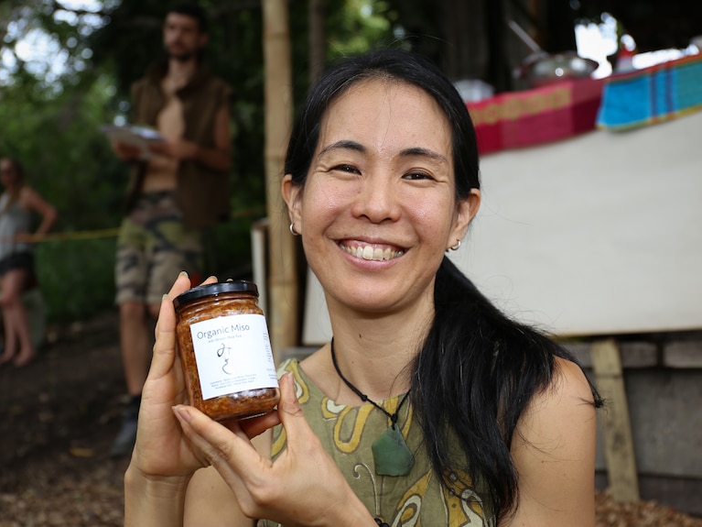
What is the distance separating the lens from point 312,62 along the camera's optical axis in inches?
184

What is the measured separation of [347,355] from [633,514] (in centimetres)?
169

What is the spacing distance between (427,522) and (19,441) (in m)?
4.05

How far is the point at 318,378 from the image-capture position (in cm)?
204

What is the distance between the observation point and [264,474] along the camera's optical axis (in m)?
1.35

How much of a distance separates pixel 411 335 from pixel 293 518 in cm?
64

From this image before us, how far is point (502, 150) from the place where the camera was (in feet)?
11.9

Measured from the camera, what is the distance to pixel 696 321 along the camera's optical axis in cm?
292

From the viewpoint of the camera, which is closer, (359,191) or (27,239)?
(359,191)

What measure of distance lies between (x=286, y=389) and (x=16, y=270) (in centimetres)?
755

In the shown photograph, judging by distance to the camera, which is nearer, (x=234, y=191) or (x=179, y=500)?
(x=179, y=500)

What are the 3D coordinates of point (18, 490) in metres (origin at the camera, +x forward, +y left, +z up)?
(4.13, 1.80, -1.23)

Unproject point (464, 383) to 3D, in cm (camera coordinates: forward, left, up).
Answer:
(174, -26, -28)

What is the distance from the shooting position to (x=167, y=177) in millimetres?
4528

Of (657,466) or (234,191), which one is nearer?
(657,466)

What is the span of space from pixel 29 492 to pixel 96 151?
12.2m

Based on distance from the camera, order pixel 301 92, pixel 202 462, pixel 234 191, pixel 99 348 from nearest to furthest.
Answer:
pixel 202 462 < pixel 301 92 < pixel 99 348 < pixel 234 191

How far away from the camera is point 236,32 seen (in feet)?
29.7

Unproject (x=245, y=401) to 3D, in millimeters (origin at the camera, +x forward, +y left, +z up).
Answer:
(1407, 196, -257)

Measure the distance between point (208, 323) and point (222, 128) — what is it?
3.45 metres

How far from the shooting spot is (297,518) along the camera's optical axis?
1.40 m

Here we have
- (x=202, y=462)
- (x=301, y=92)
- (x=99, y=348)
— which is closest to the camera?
(x=202, y=462)

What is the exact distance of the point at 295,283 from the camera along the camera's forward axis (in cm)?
411
